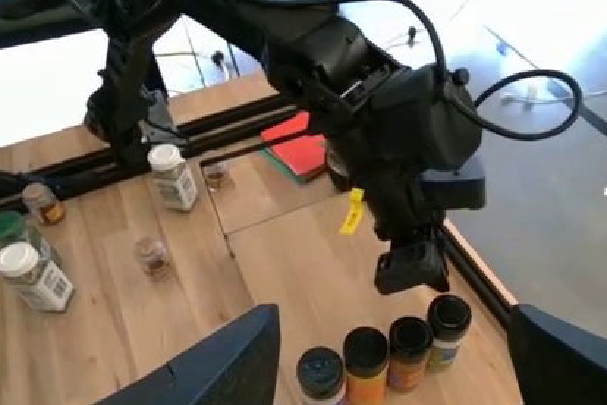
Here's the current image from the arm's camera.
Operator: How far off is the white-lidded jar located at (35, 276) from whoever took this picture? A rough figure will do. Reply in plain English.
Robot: About 0.59 meters from the camera.
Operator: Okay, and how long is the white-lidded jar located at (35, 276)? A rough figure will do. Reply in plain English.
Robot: Roughly 0.11 meters at its longest.
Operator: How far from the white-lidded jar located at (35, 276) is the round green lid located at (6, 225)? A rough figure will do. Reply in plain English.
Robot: Roughly 0.08 meters in a straight line.
